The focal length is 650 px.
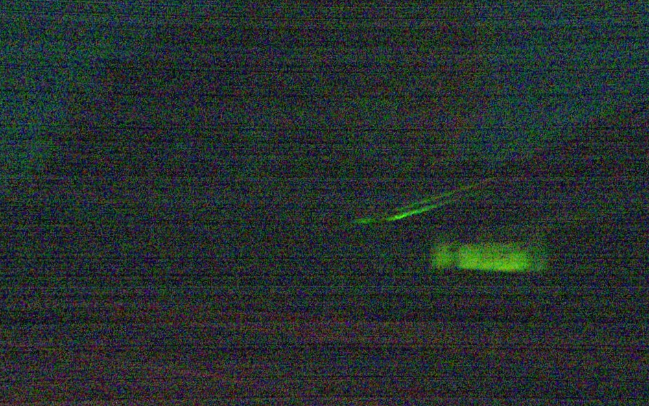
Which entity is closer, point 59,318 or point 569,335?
point 569,335

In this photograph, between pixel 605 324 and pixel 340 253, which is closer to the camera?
pixel 605 324

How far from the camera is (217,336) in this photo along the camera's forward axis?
401 inches

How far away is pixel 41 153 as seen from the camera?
161ft

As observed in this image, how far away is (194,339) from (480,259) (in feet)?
103

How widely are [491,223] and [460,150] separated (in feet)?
15.7

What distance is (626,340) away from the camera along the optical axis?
562cm

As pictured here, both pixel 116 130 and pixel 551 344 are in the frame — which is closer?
pixel 551 344

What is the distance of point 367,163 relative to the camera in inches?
1286

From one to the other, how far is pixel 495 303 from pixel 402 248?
33.5 m

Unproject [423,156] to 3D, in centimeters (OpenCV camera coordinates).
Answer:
(448, -200, 2905)

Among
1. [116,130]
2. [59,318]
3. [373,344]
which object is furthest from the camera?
[116,130]

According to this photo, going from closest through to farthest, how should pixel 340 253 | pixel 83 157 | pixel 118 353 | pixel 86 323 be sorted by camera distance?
pixel 118 353 < pixel 86 323 < pixel 340 253 < pixel 83 157

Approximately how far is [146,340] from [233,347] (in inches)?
71.4

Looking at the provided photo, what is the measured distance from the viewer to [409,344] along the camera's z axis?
740 centimetres

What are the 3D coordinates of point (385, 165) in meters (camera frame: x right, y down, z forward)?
(3.14, -1.82, 32.75)

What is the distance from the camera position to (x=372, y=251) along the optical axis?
37.6m

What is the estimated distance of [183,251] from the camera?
164 ft

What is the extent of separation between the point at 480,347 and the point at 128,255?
51694 millimetres

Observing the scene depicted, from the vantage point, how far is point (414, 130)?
34.1 meters

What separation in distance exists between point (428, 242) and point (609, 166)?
16.6 metres

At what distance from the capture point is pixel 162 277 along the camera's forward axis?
43.5m

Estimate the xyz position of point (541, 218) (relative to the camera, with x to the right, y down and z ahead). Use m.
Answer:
(10.80, 0.72, 31.36)
